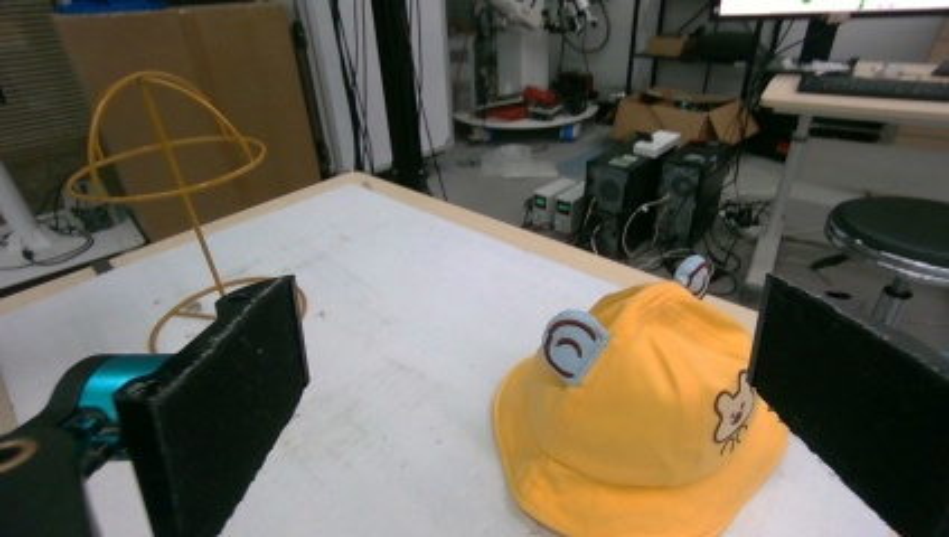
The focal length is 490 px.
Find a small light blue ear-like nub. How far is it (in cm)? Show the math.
Position in the image: (574, 343)
Edge pixels: (554, 369), (590, 315)
Span in the image = sqrt((590 - 554)^2 + (369 - 315)^2) = 65 px
Actual span ≈ 4.1 cm
Distance from the camera = focal length * actual span / span in the image = 490 * 4.1 / 65 = 30.9 cm
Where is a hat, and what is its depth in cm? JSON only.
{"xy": [641, 435], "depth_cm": 28.5}
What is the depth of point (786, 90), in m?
1.278
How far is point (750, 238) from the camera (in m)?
1.893
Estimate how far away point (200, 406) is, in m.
0.062
